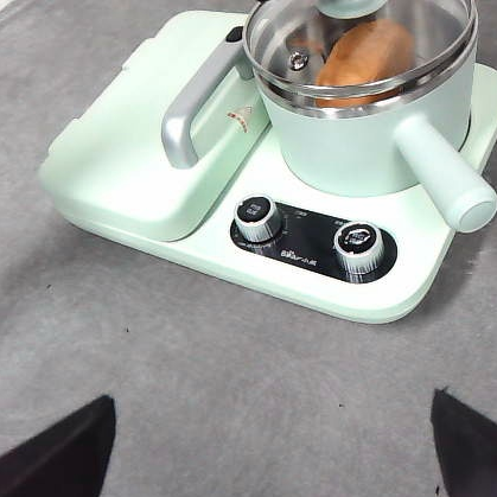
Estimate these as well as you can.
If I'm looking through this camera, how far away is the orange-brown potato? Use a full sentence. The orange-brown potato has a depth from the camera of 37.2 centimetres.
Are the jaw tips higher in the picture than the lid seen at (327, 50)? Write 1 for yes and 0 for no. 0.
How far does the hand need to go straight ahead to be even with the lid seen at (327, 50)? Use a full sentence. The along-axis distance from the fingertips to the lid seen at (327, 50) works out to 31.4 centimetres.
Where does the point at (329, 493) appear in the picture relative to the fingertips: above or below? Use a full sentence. The point at (329, 493) appears below the fingertips in the picture.
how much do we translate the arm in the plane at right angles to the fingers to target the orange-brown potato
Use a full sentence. To aim the arm at the orange-brown potato, jog it 6.9 centimetres to the right and 8.6 centimetres up.
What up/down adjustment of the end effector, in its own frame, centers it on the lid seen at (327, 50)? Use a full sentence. For the arm to point straight at the lid seen at (327, 50), its up/down shift in the gripper frame is 8.8 centimetres up.
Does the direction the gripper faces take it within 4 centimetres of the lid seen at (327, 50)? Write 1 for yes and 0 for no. 0
